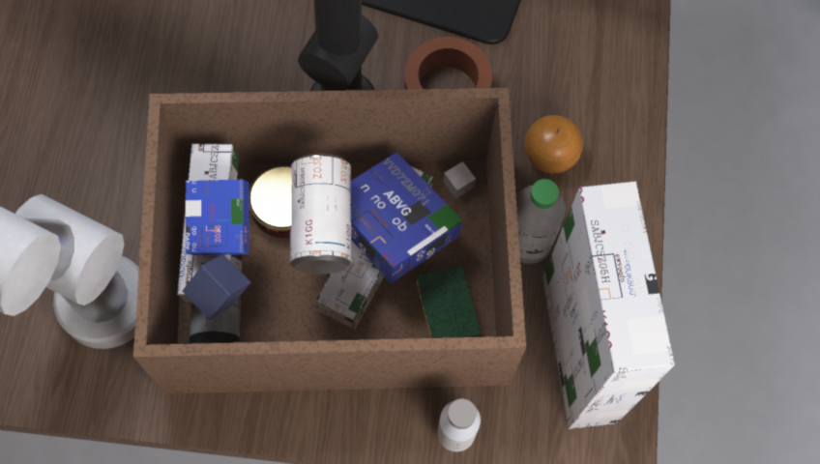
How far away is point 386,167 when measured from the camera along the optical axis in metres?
1.296

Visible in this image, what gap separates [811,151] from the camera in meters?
2.253

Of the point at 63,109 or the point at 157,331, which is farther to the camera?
the point at 63,109

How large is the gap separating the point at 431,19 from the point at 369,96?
0.872 ft

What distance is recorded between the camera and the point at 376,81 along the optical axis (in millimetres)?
1432

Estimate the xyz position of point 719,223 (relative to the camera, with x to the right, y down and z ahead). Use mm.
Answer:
(614, -16, 2193)

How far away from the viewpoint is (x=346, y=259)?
3.928ft

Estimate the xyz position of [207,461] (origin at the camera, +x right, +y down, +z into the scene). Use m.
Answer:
(-0.368, 0.417, 2.008)

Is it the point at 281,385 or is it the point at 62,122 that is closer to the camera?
the point at 281,385

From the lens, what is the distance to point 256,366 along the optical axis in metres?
1.176

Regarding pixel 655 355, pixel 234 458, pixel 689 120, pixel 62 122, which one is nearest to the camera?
pixel 655 355

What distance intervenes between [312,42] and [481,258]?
0.330 meters

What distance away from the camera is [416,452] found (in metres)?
1.262

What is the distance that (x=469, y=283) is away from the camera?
133.3 cm

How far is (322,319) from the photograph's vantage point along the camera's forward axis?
1.313 meters

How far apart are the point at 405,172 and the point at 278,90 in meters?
0.238

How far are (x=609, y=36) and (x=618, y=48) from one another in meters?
0.021
